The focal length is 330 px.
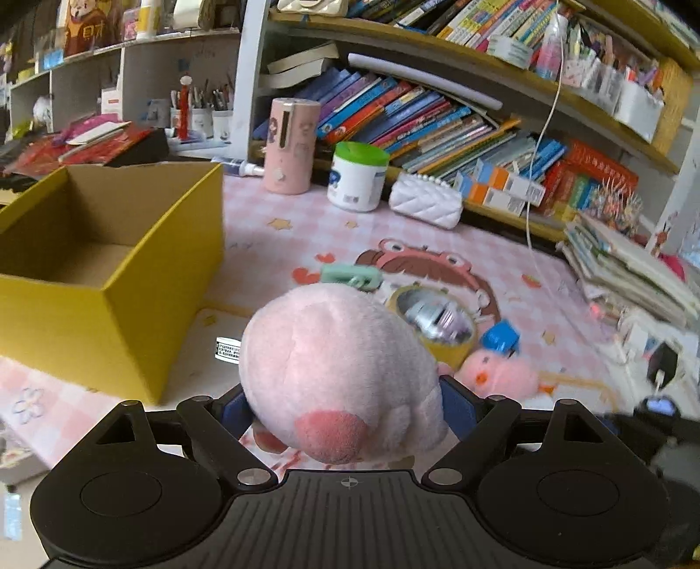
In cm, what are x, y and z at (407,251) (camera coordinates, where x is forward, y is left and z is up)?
(46.2, -8.1, 7.4)

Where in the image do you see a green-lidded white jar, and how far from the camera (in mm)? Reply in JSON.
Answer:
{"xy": [356, 177], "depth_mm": 485}

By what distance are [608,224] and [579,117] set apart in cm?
24.8

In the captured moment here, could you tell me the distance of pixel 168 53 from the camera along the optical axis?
0.630m

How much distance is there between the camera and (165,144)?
2.000 feet

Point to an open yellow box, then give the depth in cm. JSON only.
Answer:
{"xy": [131, 280], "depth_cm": 16.2}

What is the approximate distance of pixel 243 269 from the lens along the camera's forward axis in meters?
0.360

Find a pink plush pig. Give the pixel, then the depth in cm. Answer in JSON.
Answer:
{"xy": [337, 367], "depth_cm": 10.0}

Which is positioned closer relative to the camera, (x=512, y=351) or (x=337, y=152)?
(x=512, y=351)

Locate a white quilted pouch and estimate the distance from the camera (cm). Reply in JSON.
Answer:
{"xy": [426, 203], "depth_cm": 51.4}

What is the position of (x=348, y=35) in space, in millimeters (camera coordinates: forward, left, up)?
(493, 5, 535)

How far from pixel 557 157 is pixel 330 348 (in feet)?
2.271

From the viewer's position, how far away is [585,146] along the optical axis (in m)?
0.524

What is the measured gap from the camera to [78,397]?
0.632ft

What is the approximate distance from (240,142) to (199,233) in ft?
1.274

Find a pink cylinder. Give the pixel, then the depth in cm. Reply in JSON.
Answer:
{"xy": [291, 144], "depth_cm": 47.6}

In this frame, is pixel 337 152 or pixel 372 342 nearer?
pixel 372 342

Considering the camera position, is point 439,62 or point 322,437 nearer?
point 322,437

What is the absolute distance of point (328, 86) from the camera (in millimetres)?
552

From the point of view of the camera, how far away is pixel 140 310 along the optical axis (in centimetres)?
17.8

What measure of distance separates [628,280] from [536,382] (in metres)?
0.339

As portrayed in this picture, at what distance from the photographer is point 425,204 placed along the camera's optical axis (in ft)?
1.690
